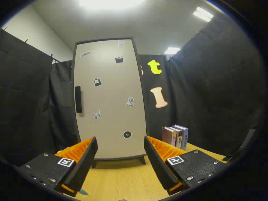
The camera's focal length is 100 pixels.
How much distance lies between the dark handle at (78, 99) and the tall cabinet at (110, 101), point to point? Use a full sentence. The Euclidean distance from the dark handle at (78, 99) to the tall cabinet at (110, 101) measures 0.147 m.
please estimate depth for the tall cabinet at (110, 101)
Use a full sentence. Looking through the camera, the tall cabinet at (110, 101) is about 0.444 m away.
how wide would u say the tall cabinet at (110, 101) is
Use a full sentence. The true width of the tall cabinet at (110, 101) is 0.324 m.
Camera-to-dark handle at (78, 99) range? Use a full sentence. The dark handle at (78, 99) lies at roughly 0.428 m from the camera.
